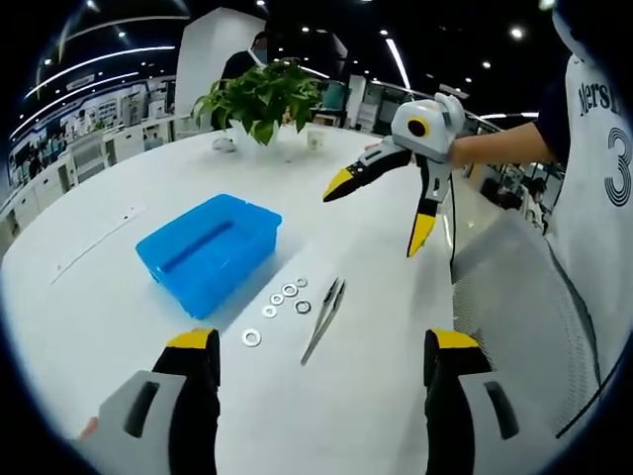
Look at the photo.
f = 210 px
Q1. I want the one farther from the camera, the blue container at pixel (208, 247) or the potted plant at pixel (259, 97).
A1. The more distant is the potted plant.

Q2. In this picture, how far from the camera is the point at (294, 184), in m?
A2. I'd estimate 0.489 m.

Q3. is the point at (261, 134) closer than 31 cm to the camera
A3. No.

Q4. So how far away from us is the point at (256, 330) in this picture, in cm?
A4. 19.3 cm from the camera.

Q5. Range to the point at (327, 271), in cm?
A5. 27.8 cm.

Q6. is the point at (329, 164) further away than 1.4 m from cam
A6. No.

